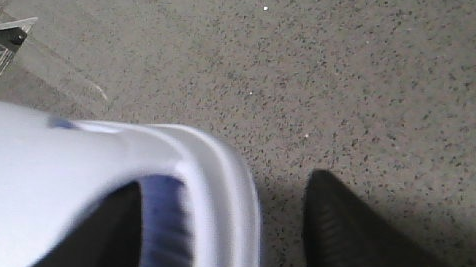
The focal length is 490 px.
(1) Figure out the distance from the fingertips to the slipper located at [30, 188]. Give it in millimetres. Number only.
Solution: 47
